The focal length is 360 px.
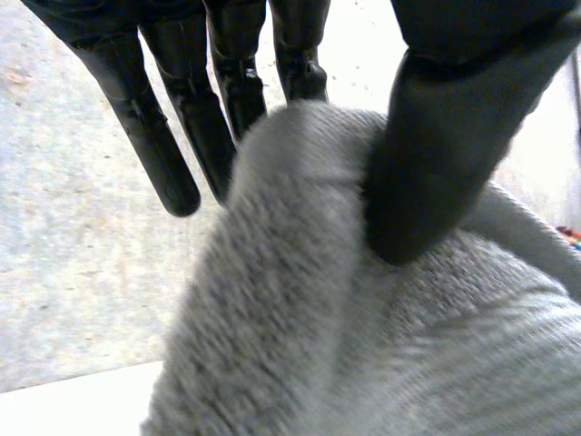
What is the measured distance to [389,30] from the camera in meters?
1.04

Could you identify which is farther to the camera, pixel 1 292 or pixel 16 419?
pixel 1 292

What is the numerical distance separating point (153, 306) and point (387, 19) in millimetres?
1007

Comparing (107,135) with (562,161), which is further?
(562,161)

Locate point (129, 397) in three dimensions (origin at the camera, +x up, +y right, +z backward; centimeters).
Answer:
(-20.8, -19.1, -41.6)

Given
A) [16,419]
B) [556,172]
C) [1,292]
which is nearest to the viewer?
[16,419]

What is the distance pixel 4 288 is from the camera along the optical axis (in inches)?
17.70

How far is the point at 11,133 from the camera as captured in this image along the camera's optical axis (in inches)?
18.39

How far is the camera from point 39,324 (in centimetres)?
46.8

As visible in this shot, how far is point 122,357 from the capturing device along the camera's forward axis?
0.53 m

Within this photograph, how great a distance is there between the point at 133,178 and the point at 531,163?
1285 mm

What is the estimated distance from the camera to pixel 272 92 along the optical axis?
750mm

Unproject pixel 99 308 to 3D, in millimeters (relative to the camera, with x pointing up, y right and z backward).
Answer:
(-127, -279, -514)

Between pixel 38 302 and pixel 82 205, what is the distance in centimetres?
14.1

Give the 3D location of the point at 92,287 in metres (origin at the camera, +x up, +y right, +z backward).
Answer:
(-0.096, -0.287, -0.510)

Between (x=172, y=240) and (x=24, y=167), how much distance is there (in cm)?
22.5

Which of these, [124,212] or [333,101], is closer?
[124,212]

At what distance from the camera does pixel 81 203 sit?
0.51m

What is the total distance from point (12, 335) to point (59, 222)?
0.15 m

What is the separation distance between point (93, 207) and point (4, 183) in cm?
10.5

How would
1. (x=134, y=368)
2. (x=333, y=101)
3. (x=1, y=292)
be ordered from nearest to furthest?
(x=1, y=292), (x=134, y=368), (x=333, y=101)

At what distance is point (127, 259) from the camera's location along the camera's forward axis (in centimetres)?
54.4

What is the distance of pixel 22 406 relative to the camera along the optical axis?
39.9 cm
